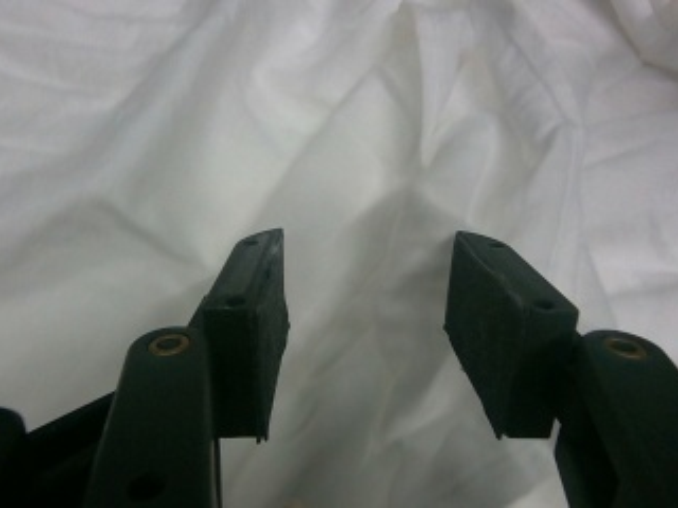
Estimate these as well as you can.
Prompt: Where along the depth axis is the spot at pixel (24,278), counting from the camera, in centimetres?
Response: 14.0 centimetres

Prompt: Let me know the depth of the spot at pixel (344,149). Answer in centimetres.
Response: 16.8 centimetres

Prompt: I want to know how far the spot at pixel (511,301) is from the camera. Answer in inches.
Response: 3.1 inches

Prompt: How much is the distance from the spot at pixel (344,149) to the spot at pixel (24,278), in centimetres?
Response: 11.4 centimetres

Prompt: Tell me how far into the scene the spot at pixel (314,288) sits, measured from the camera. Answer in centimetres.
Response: 13.5 centimetres

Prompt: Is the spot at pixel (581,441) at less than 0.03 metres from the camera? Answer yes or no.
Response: no

